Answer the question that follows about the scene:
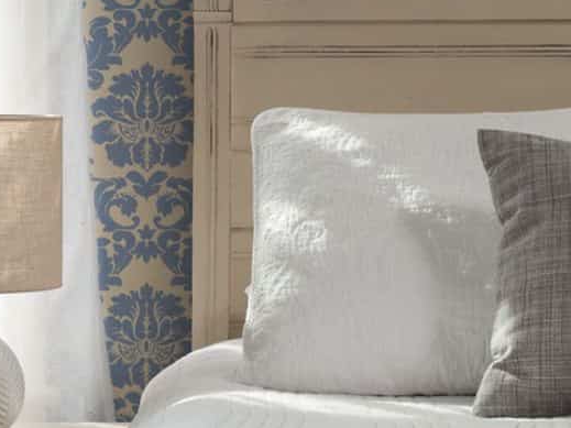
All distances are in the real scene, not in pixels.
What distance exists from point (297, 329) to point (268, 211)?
0.67 ft

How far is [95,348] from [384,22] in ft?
2.39

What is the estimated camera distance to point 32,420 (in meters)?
2.51

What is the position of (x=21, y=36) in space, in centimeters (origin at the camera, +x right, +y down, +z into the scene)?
(-43, -29, 254)

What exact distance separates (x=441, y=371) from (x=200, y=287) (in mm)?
688

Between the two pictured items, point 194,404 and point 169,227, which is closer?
point 194,404

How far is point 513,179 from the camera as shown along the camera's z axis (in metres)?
1.78

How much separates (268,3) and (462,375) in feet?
2.70

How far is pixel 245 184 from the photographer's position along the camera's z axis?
7.98ft

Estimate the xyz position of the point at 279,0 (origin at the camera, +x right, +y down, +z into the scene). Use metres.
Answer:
(-0.01, -0.34, 2.42)

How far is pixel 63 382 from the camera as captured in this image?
2551mm

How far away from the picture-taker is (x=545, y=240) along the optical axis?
5.68 ft

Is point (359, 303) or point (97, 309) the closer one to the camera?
point (359, 303)

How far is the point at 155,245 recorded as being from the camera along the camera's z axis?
2616 millimetres

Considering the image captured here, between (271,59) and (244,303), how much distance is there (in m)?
0.39

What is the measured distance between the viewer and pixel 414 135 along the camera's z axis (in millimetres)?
2002

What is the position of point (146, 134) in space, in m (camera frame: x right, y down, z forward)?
(-0.24, -0.14, 2.60)

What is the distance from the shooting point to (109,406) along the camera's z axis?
8.49 feet

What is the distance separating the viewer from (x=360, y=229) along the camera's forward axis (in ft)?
6.34

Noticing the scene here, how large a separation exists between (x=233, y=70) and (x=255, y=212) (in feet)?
1.39

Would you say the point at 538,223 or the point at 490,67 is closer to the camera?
the point at 538,223
